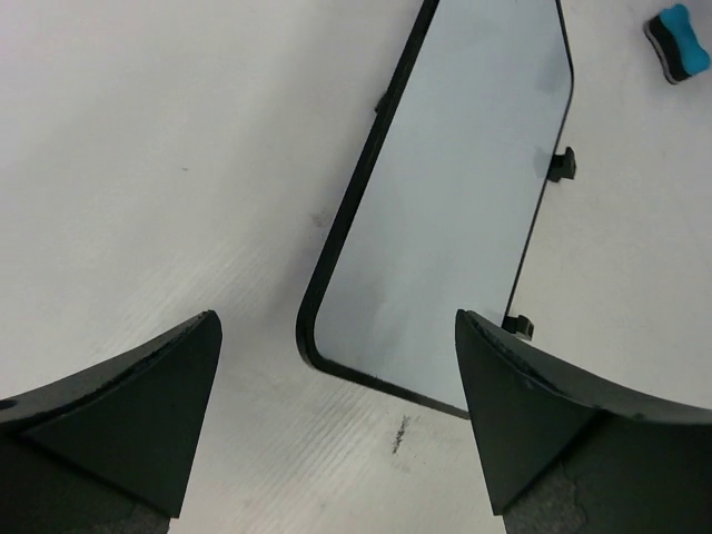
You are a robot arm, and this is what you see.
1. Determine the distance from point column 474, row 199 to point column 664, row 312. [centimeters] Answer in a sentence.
Point column 474, row 199 and point column 664, row 312 sit about 27.5 cm from each other.
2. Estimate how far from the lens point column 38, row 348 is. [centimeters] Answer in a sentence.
The camera's distance to point column 38, row 348 comes out to 26.8 cm.
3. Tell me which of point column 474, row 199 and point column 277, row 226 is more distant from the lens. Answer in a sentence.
As for point column 474, row 199 and point column 277, row 226, the farther away is point column 277, row 226.
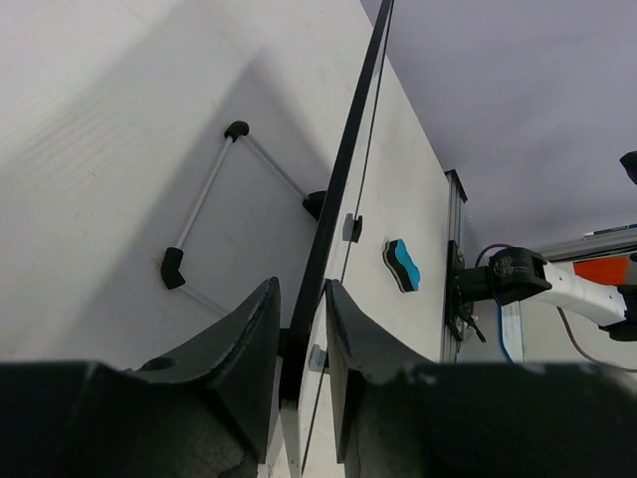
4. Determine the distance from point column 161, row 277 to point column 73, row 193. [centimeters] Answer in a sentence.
Point column 161, row 277 and point column 73, row 193 sit about 6.7 cm from each other.
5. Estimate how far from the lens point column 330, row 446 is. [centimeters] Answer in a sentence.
The camera's distance to point column 330, row 446 comes out to 33.8 cm.
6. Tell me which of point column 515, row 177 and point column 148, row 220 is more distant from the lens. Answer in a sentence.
As for point column 515, row 177 and point column 148, row 220, the farther away is point column 515, row 177.
